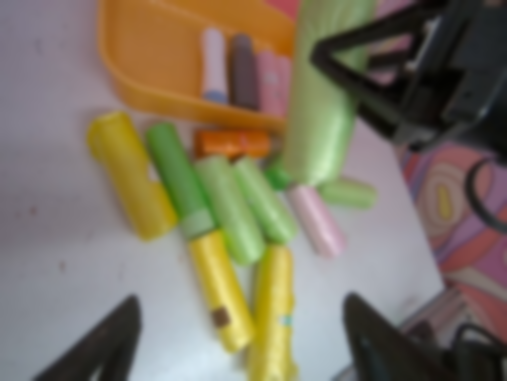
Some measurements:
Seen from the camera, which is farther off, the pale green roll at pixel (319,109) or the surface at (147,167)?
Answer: The surface at (147,167)
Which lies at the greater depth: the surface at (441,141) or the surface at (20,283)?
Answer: The surface at (20,283)
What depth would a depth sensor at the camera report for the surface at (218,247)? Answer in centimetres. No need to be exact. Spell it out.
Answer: Twenty-six centimetres
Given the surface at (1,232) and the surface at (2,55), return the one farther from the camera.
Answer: The surface at (2,55)
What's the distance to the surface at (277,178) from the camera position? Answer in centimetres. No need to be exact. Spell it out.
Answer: Thirty-five centimetres
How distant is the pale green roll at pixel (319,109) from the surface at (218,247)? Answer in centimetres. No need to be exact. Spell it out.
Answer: Eighteen centimetres
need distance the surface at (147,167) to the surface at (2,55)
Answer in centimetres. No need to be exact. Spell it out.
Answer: Twenty-one centimetres
